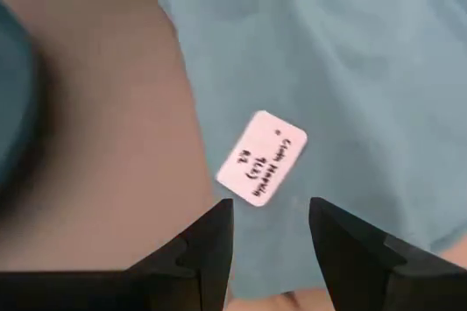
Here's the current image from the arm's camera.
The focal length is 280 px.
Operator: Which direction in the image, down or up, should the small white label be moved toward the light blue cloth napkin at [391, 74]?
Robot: Up.
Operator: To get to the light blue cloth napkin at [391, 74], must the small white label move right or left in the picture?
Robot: Right.
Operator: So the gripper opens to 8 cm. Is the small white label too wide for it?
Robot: Nope.
